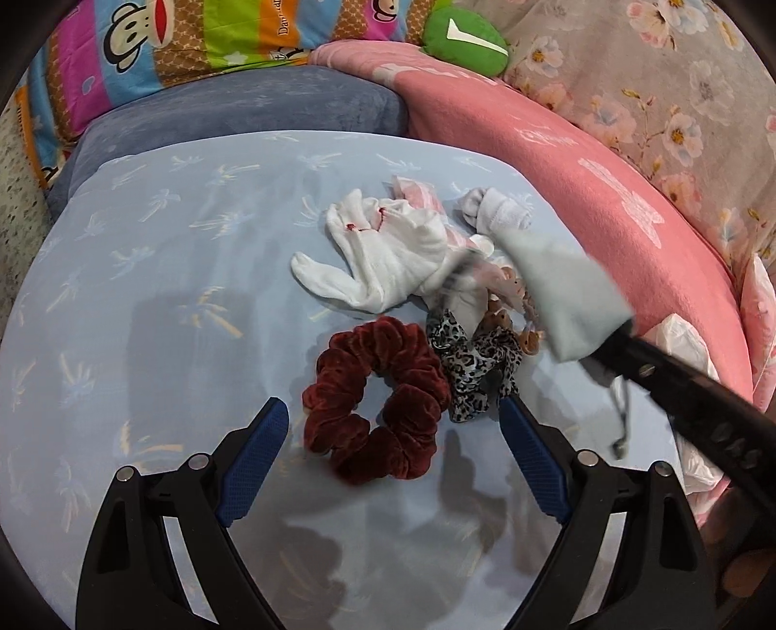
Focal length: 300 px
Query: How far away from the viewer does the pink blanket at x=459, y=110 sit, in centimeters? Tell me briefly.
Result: The pink blanket at x=459, y=110 sits 46.5 centimeters from the camera.
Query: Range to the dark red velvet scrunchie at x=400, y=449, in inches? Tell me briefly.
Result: Along the camera's viewing axis, the dark red velvet scrunchie at x=400, y=449 is 5.0 inches out.
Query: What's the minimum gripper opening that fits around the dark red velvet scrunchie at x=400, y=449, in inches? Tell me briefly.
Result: The real-world width of the dark red velvet scrunchie at x=400, y=449 is close to 2.9 inches.
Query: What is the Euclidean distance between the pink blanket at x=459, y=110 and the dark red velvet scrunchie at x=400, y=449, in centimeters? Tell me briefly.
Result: Straight-line distance, the pink blanket at x=459, y=110 to the dark red velvet scrunchie at x=400, y=449: 58.3 centimeters.
